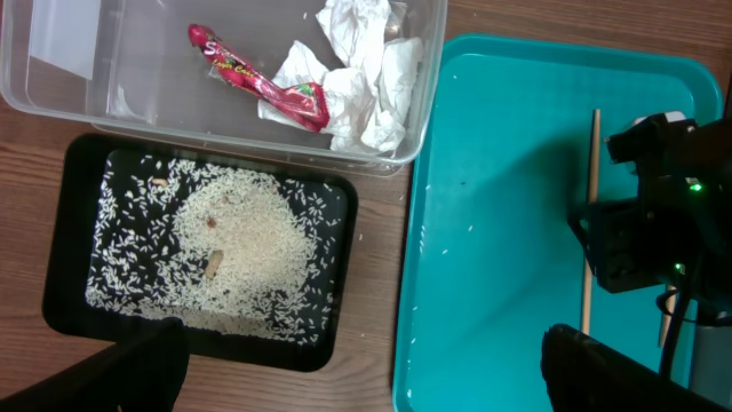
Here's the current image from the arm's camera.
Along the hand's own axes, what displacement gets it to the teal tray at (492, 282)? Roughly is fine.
0.13 m to the right / 0.17 m down / 0.24 m forward.
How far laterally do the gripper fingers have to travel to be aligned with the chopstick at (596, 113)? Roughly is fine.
0.24 m to the right.
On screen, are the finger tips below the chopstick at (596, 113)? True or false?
True.
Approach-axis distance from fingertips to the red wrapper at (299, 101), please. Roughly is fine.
0.28 m.
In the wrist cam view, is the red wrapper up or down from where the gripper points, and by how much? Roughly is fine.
0.01 m up.
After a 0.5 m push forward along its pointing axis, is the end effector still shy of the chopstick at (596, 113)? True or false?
False.
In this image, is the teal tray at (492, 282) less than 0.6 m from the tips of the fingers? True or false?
True.
